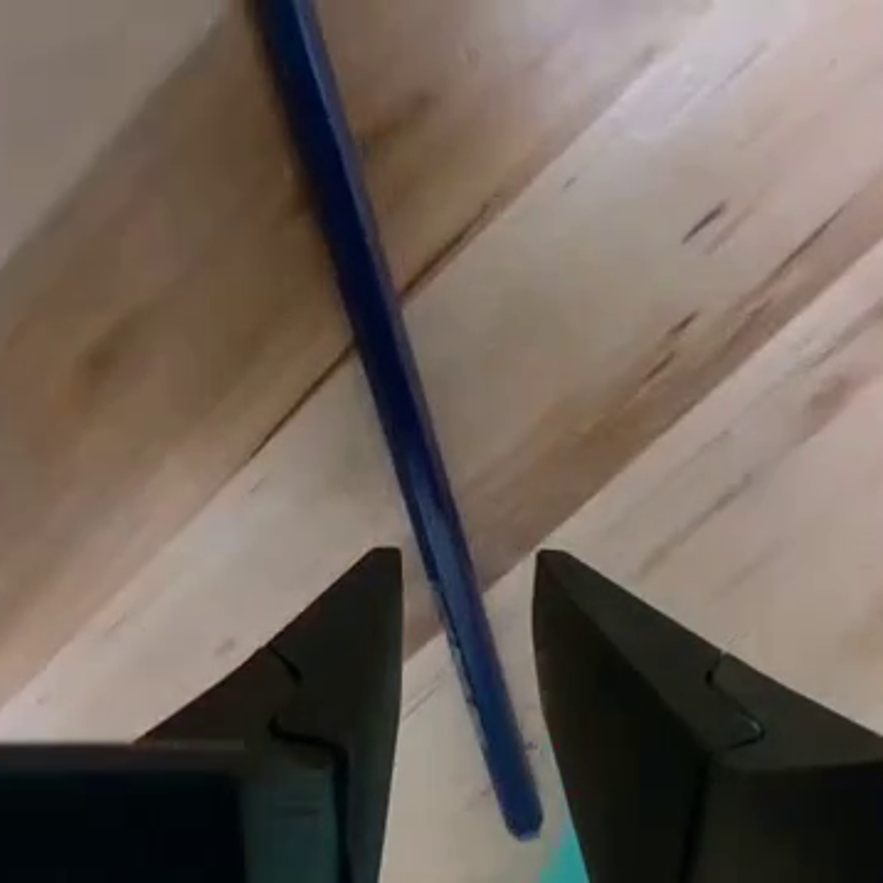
pointing at the thin dark blue pencil seen at (366, 321): required horizontal and vertical move
Left: 1.6 cm, up: 3.4 cm
How far is it, along the gripper's heading, from the fingertips to the thin dark blue pencil seen at (366, 321)?
1.4 cm
